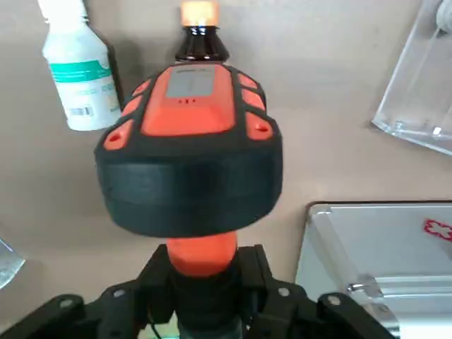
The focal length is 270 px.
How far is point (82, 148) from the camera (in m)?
0.280
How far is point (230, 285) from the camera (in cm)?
11.2
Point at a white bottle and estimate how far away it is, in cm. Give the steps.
Location: (75, 54)
Edge pixels: (51, 71), (106, 51)
Size in the image = sqrt((106 - 51)^2 + (71 - 51)^2) = 59 px
Real size ≈ 4.4 cm
Depth = focal length * real size / size in the image = 270 * 4.4 / 59 = 20.1 cm
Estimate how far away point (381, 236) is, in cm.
27.7
